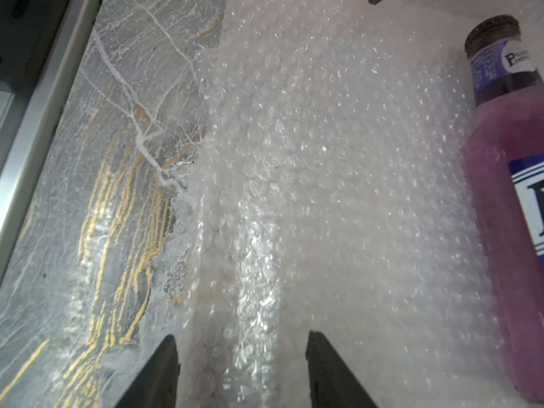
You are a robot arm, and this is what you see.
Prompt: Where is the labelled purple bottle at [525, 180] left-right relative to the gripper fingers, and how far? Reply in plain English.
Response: The left/right gap between the gripper fingers and the labelled purple bottle at [525, 180] measures 14 cm right.

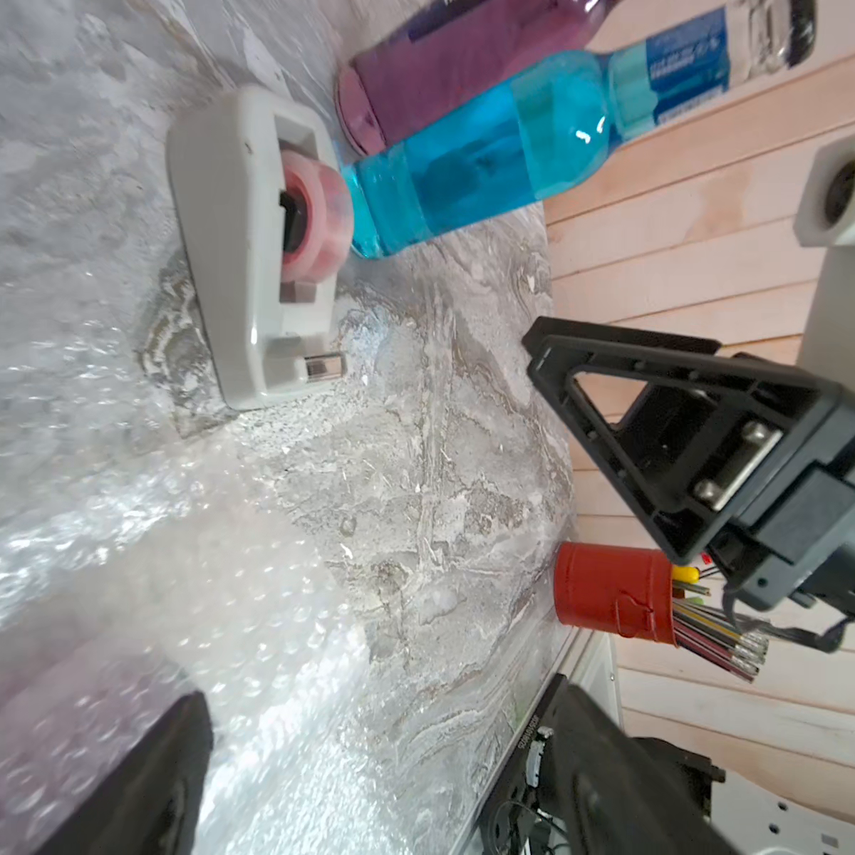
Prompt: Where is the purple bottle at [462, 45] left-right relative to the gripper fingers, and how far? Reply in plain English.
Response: The left/right gap between the gripper fingers and the purple bottle at [462, 45] measures 4 cm right.

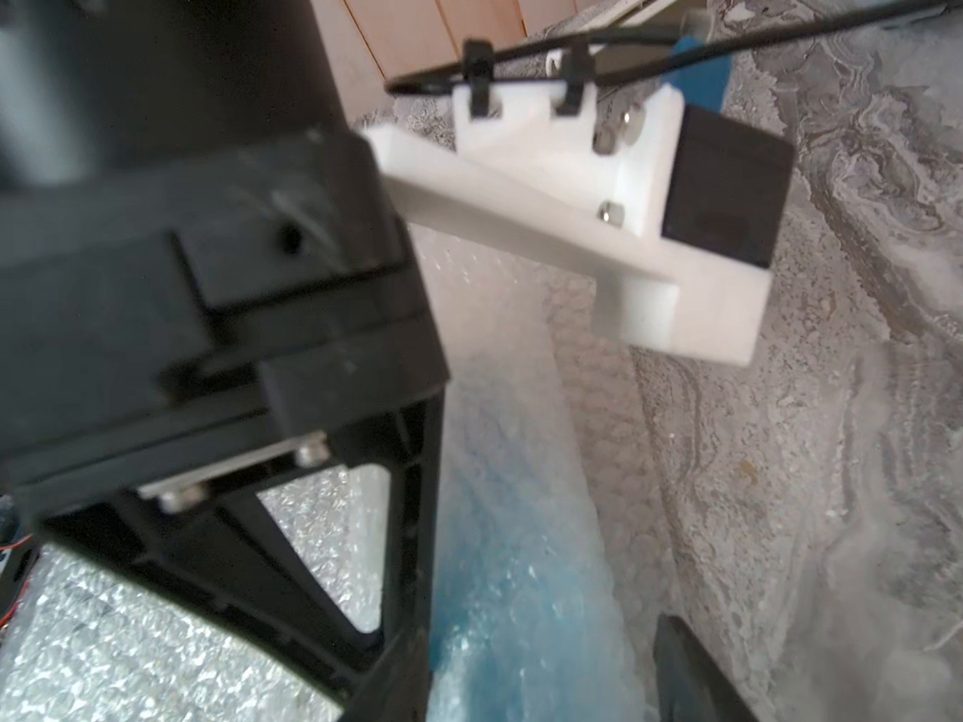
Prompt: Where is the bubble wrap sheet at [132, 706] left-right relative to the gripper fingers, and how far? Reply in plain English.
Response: The left/right gap between the gripper fingers and the bubble wrap sheet at [132, 706] measures 17 cm left.

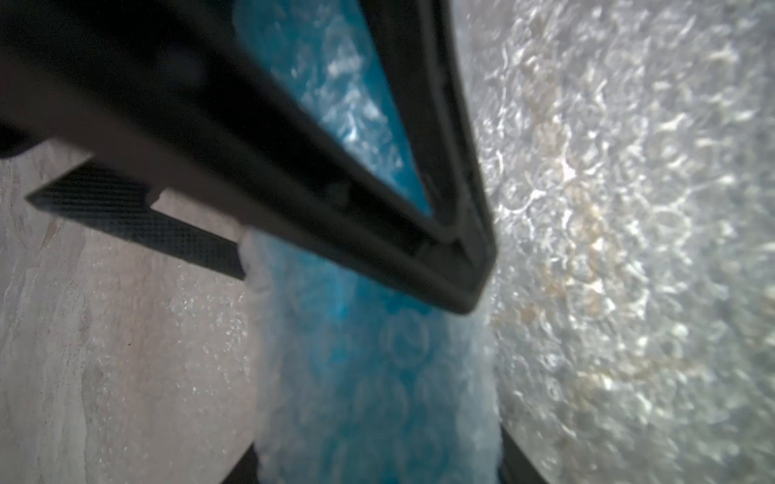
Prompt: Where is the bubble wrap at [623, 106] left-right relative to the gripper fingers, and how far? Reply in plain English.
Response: The left/right gap between the gripper fingers and the bubble wrap at [623, 106] measures 7 cm right.

